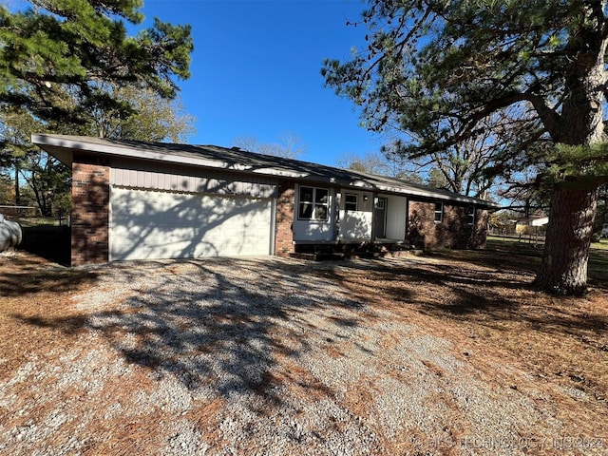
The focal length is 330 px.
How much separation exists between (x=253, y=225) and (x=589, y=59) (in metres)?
8.41

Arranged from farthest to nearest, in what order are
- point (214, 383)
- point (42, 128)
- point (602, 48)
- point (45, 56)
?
point (42, 128) → point (45, 56) → point (602, 48) → point (214, 383)

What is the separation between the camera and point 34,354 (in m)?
3.18

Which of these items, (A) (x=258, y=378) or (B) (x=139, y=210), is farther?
(B) (x=139, y=210)

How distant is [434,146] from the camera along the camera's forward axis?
25.0 feet

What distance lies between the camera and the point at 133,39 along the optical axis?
949cm

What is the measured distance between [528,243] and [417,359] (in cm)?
2328

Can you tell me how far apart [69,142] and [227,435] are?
23.0ft

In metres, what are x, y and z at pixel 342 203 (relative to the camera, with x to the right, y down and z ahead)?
(1.45, -0.91, 12.29)

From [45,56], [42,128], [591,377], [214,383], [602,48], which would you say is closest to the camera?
[214,383]

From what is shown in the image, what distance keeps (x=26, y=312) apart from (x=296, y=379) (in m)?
3.82

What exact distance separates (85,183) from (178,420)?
681 centimetres

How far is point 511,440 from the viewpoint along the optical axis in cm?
233

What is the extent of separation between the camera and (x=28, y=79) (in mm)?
9859

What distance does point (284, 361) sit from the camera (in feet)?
10.8

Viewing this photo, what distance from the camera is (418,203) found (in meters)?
14.4

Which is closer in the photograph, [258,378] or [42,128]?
[258,378]

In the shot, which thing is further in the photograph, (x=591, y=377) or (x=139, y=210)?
(x=139, y=210)

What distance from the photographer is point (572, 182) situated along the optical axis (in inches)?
191

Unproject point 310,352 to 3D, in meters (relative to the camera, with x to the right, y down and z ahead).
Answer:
(0.07, 1.34, 3.52)

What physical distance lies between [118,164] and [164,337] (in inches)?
221

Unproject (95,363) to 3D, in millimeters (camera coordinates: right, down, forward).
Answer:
(-1952, 1267, 3059)

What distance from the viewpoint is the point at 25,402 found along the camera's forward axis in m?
2.48
